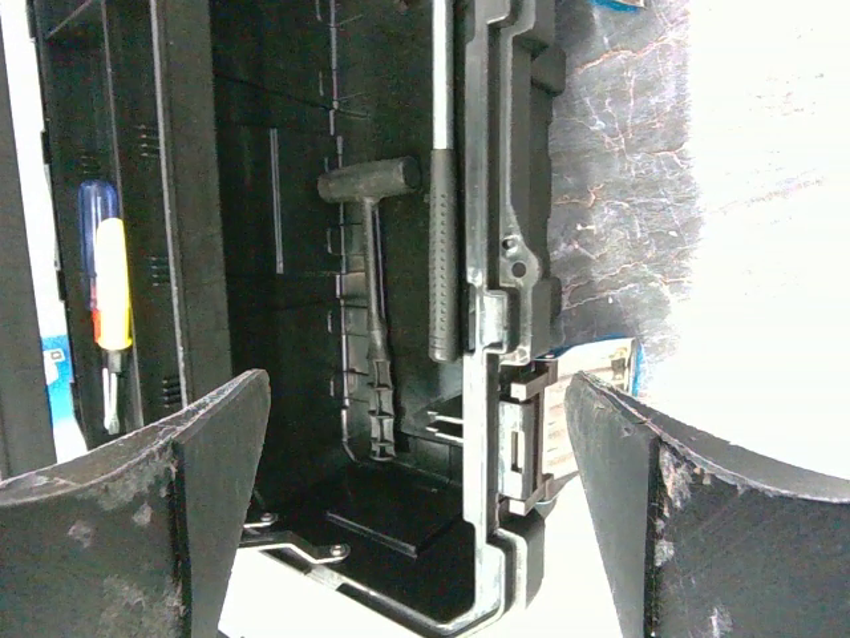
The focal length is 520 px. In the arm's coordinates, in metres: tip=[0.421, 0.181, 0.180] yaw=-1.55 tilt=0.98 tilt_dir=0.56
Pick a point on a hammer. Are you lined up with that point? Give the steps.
Hammer: pixel (373, 180)
Spot straight below the gripper: (511, 354)
Error right in the image ~ -0.135 m
Error up in the image ~ 0.091 m
Image right, in the arm's axes = (cos(yaw), sin(yaw)) = (cos(-1.55), sin(-1.55)) = (0.021, -1.000)
Image up, in the arm's axes = (-sin(yaw), cos(yaw)) = (1.000, 0.021)
Move = error right * image right + error up * image up = -0.135 * (0.021, -1.000) + 0.091 * (1.000, 0.021) = (0.088, 0.137) m
Target = tip + move = (0.421, 0.181) + (0.088, 0.137) = (0.509, 0.318) m
Length of the move = sqrt(0.088**2 + 0.137**2) = 0.163 m
Lined up (within 0.02 m)? 0.163 >= 0.02, so no
